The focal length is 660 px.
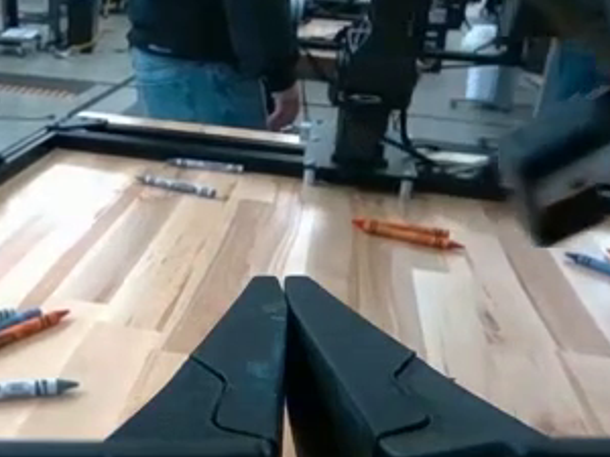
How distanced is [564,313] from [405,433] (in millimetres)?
514

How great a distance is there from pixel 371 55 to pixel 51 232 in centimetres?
37.2

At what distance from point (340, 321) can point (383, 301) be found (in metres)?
0.438

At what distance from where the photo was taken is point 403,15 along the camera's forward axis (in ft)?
2.170

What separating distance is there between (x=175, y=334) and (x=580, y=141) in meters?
0.290

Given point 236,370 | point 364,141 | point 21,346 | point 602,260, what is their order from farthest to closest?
point 364,141
point 602,260
point 21,346
point 236,370

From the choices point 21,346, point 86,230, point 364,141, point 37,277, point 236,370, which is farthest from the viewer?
point 364,141

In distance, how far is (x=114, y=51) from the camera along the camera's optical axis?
17.894 feet

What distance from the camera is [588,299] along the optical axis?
0.566 metres

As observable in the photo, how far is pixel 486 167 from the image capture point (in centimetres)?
77.3

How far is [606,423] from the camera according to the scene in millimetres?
415

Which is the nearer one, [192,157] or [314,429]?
[314,429]

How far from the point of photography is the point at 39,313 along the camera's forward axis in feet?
1.415

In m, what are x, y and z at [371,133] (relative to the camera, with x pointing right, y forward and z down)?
(0.072, 0.754, -0.109)

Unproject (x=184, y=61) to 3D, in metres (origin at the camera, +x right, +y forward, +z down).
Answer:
(-0.214, 1.133, -0.294)

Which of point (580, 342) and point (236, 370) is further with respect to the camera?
point (580, 342)

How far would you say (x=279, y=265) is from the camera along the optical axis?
558 millimetres

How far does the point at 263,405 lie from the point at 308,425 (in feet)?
0.080

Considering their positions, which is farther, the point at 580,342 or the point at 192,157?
the point at 192,157

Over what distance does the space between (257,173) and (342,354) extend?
27.44 inches

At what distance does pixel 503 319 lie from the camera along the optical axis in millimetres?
515

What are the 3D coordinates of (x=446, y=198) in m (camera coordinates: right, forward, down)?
(0.155, 0.762, -0.035)

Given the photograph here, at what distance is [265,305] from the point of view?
0.091 meters
